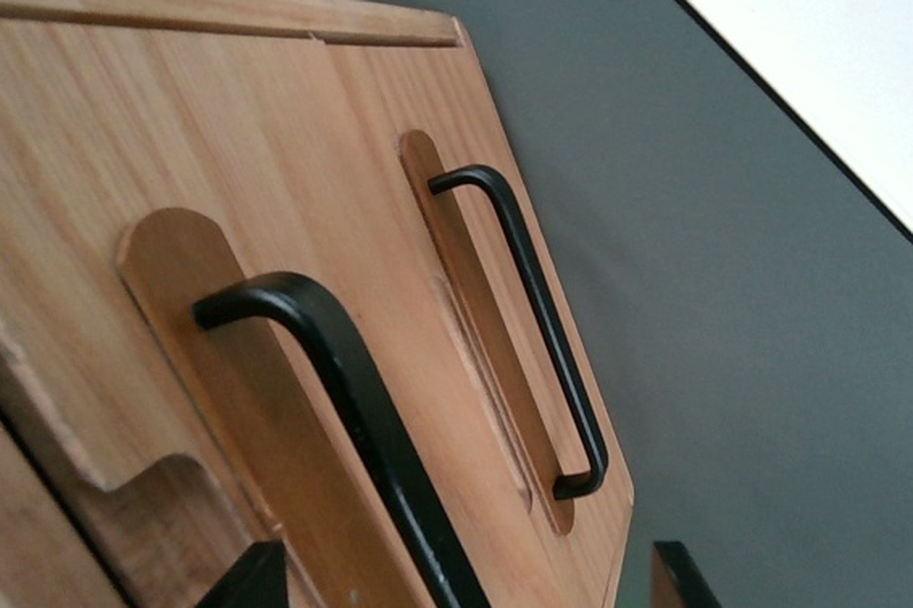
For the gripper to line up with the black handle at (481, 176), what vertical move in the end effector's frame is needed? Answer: up: 0.107m
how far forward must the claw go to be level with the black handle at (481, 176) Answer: 0.119m
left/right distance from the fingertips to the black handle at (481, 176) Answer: right: 0.001m
